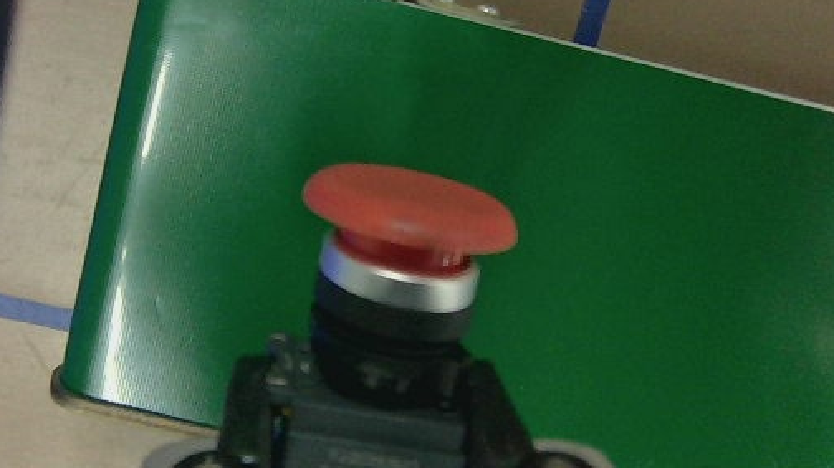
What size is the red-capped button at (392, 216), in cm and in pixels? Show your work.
Real size ≈ 4.5 cm
Edge pixels: (304, 196), (512, 244)
Size in the image = √((512 − 304)² + (244 − 196)²) = 213 px
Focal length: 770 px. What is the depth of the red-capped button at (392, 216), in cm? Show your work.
Depth = focal length × real size ÷ size in the image = 770 × 4.5 ÷ 213 = 16.3 cm
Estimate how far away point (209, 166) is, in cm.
24.7
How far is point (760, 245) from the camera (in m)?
0.254
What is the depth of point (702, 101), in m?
0.245
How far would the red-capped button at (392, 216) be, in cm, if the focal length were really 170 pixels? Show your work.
Depth = focal length × real size ÷ size in the image = 170 × 4.5 ÷ 213 = 3.6 cm
